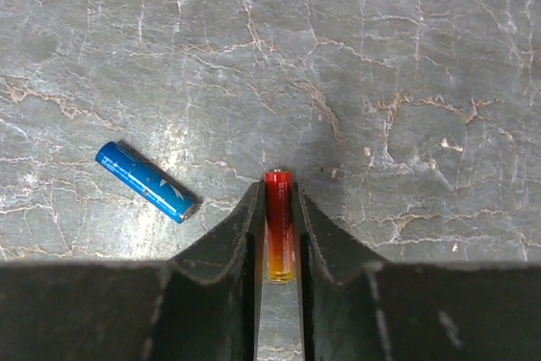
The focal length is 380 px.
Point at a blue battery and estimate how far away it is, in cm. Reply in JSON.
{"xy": [122, 165], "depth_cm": 14.6}
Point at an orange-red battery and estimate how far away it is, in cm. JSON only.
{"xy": [278, 180], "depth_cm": 14.4}
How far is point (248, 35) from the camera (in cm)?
15.1
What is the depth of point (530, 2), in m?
0.15
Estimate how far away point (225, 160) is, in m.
0.15
